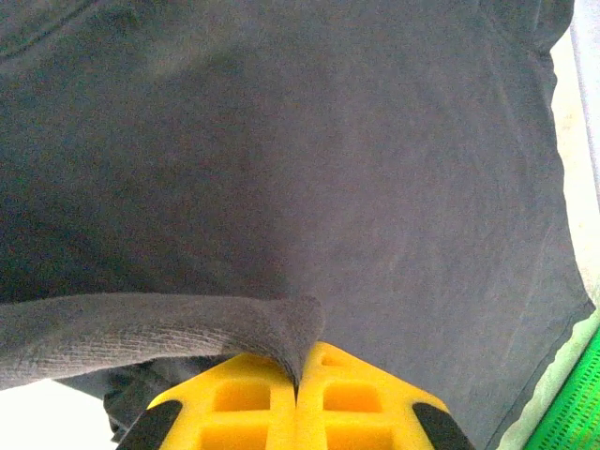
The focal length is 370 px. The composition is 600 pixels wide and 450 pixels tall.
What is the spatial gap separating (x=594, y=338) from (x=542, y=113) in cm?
43.3

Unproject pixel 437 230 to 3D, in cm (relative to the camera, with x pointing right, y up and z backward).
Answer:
(12.4, -0.2, -31.8)

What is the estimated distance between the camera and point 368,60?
239 millimetres

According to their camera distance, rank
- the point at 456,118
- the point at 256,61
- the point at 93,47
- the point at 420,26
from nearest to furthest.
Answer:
the point at 93,47 < the point at 256,61 < the point at 420,26 < the point at 456,118

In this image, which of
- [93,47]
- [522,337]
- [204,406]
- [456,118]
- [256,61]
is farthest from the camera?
[522,337]

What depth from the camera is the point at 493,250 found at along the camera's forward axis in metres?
0.37

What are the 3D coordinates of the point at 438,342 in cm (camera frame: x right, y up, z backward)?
(14.2, -11.3, -36.2)

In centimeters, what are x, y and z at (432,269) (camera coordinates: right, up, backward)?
(12.3, -3.7, -32.7)

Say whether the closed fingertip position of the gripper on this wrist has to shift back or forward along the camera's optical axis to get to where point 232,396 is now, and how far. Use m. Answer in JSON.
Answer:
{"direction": "back", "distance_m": 0.022}

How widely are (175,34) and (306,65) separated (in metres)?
0.08

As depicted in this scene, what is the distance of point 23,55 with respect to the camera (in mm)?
151

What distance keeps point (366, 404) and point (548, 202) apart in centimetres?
43.6

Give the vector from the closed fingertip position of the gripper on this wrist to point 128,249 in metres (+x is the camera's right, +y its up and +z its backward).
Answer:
(-0.087, 0.023, -0.098)

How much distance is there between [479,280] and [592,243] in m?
0.25

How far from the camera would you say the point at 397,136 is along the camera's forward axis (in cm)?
26.7

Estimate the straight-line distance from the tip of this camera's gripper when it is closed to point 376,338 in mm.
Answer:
236

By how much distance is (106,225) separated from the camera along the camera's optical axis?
0.600 feet

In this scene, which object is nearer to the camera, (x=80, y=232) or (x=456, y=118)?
(x=80, y=232)

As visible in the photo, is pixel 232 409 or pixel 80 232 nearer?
pixel 232 409

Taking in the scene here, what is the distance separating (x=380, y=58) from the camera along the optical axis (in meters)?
0.24

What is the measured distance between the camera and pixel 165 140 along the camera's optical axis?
0.615 feet

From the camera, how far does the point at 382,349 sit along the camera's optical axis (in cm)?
31.9

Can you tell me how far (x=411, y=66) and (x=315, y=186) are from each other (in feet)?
0.37

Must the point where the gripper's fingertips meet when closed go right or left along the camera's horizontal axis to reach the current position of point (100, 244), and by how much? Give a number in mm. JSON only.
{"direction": "left", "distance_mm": 97}

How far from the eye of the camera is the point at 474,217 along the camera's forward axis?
13.43 inches

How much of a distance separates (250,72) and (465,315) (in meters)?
0.32
